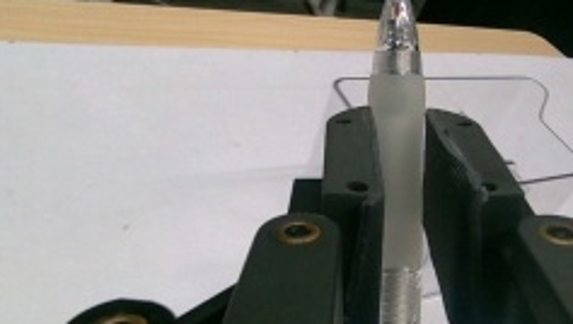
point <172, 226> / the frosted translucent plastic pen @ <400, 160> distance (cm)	19.8
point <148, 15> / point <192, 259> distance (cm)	27.3
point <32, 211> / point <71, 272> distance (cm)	4.1
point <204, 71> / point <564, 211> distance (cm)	27.9
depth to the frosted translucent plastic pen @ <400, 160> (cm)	10.1
